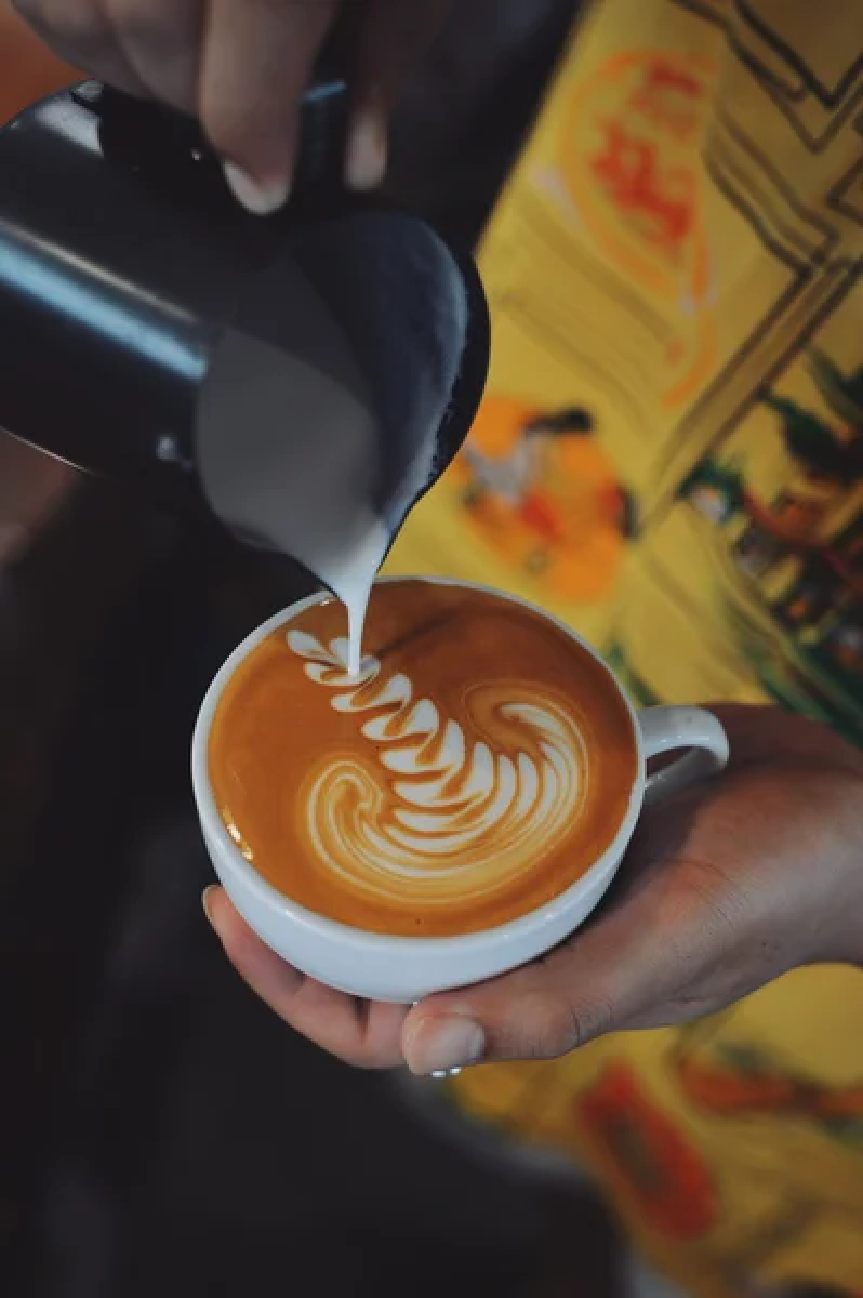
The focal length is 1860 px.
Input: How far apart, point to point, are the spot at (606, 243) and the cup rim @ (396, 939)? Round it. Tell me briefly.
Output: roughly 23 cm
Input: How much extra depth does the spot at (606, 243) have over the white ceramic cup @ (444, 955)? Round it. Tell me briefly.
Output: The gap is 12 cm.
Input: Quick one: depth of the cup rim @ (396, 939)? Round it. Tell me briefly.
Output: Close to 43 cm.
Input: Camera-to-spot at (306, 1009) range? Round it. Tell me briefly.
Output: 48 cm, roughly.
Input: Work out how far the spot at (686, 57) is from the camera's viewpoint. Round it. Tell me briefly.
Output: Its depth is about 52 cm.
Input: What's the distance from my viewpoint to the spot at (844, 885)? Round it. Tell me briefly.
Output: I'd estimate 49 cm.
